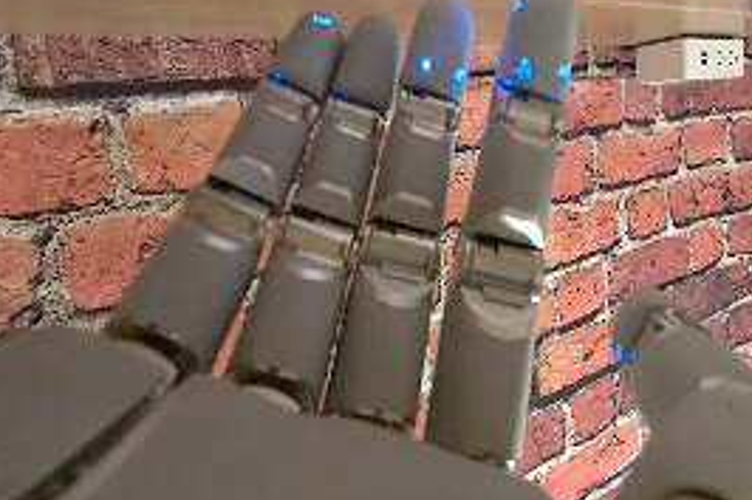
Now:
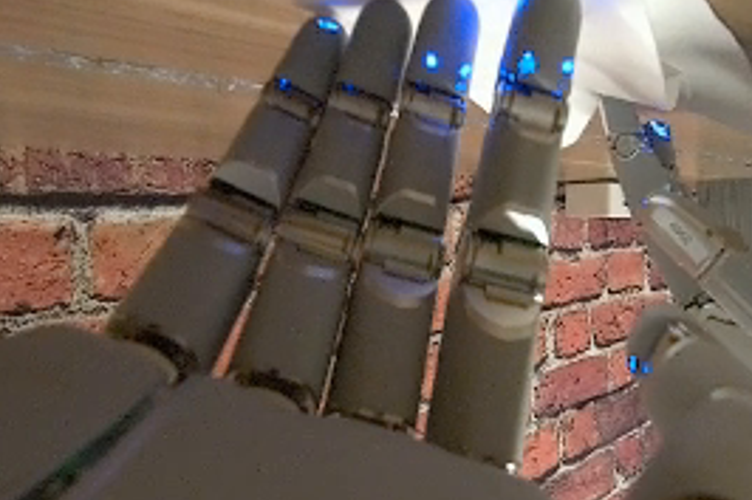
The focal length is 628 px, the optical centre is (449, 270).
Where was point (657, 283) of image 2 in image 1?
[744, 152]
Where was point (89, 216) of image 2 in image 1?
[121, 107]
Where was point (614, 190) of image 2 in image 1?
[691, 48]
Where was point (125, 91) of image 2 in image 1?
out of view
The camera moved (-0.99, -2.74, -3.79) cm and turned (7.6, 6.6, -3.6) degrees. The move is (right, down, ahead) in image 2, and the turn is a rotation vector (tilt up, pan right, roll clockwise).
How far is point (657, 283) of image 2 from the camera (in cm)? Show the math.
Match in image 1: (744, 152)
Lens distortion: small, but non-square pixels can throw off triangulation
Depth ~ 105.6 cm
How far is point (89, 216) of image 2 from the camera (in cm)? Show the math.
Match in image 1: (121, 107)
Lens distortion: small, but non-square pixels can throw off triangulation
Depth ~ 45.4 cm
